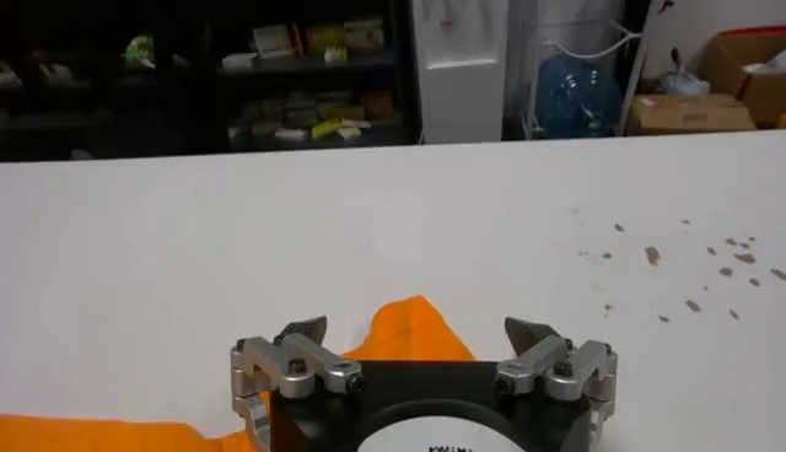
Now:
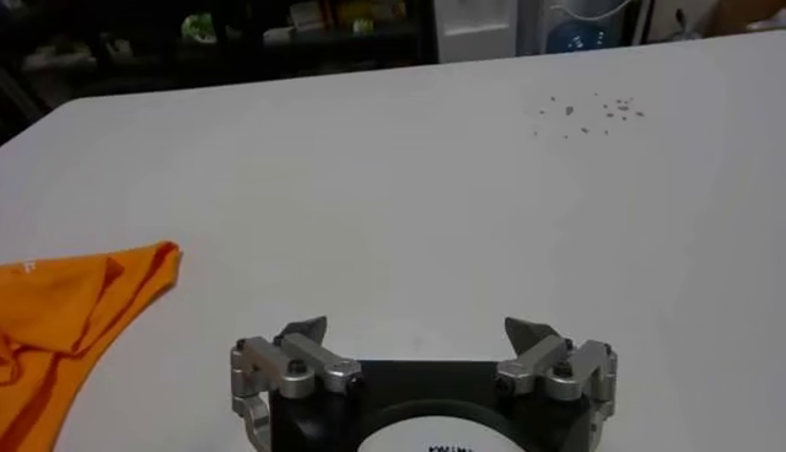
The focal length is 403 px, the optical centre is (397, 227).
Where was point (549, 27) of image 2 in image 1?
[540, 63]
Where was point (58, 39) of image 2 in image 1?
out of view
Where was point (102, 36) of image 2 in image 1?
[34, 55]
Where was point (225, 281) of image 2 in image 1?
out of view
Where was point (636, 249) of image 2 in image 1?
out of view
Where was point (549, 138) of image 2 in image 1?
[635, 320]
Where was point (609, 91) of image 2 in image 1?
[708, 219]
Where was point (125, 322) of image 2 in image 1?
out of view
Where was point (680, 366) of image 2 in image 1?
out of view
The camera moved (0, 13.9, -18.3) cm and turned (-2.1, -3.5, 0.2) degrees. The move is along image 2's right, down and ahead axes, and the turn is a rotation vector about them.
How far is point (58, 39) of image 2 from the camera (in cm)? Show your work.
In image 1: out of view, so can't triangulate
Depth by eye ≈ 213.5 cm
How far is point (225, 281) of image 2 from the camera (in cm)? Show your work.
In image 1: out of view, so can't triangulate
Depth by eye ≈ 35.2 cm
